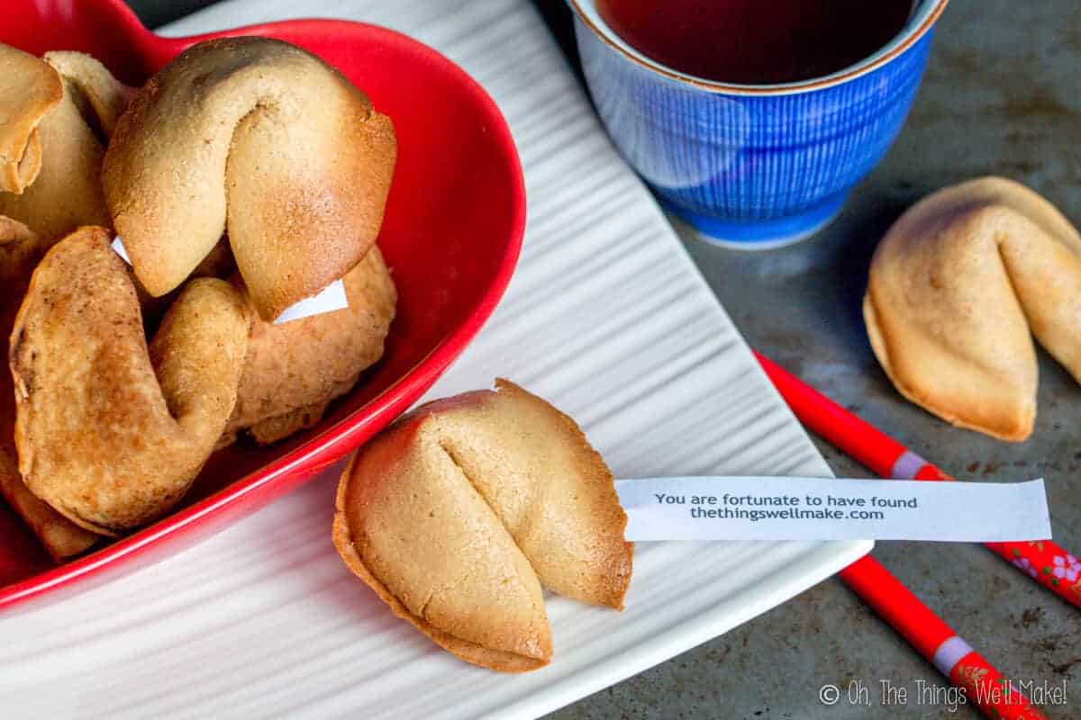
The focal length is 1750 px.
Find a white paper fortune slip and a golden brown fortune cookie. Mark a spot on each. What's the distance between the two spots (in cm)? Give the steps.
White paper fortune slip: at (832, 509), depth: about 37.2 cm
Golden brown fortune cookie: at (119, 385), depth: about 32.4 cm
Difference across the image: about 14.3 cm
Depth difference = 37.2 - 32.4 = 4.8 cm
Distance = sqrt(difference across the image^2 + depth difference^2) = sqrt(14.3^2 + 4.8^2) = 15.1 cm
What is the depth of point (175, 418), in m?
0.33
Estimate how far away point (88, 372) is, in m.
0.33
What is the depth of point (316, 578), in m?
0.38
